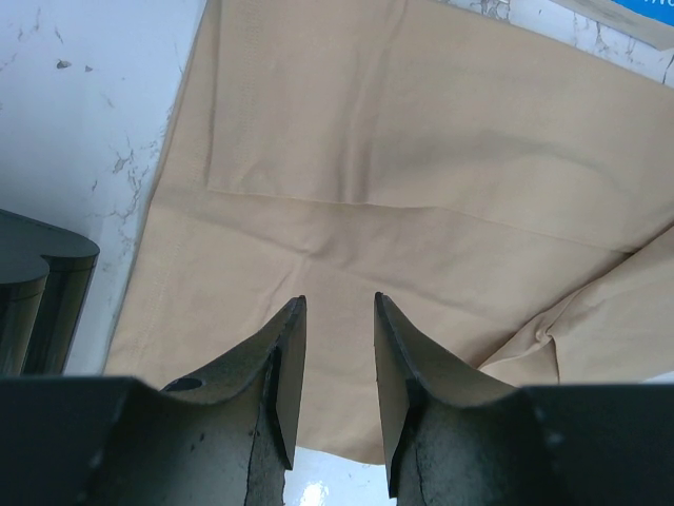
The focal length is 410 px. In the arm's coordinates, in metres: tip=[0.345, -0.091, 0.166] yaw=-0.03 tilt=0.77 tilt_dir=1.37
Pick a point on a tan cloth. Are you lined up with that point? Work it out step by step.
Tan cloth: at (223, 257)
Going straight down, the gripper lands at: (306, 254)
Error right in the picture ≈ -0.058 m
Error up in the picture ≈ -0.002 m
Picture right, in the arm's axes = (cos(yaw), sin(yaw)) = (cos(-0.03), sin(-0.03)) = (1.000, -0.030)
Picture up, in the arm's axes = (-sin(yaw), cos(yaw)) = (0.030, 1.000)
Move = error right × picture right + error up × picture up = -0.058 × (1.000, -0.030) + (-0.002) × (0.030, 1.000) = (-0.058, 0.000) m
New position = tip + move = (0.345, -0.091) + (-0.058, 0.000) = (0.287, -0.091) m
Length of the move = √((-0.058)² + 0.000²) = 0.058 m
Lined up (within 0.02 m)? 0.058 ≥ 0.02, so no
